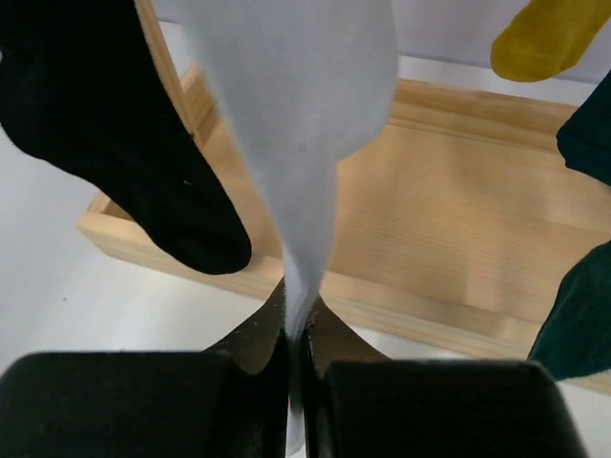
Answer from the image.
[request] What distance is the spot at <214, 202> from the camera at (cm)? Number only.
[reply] 20.0
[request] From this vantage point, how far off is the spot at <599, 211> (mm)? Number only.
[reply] 329
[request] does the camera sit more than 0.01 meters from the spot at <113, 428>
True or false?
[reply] true
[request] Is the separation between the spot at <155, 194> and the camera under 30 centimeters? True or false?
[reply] true
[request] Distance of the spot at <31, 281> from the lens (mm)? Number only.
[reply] 319
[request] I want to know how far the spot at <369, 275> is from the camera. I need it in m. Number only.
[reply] 0.306
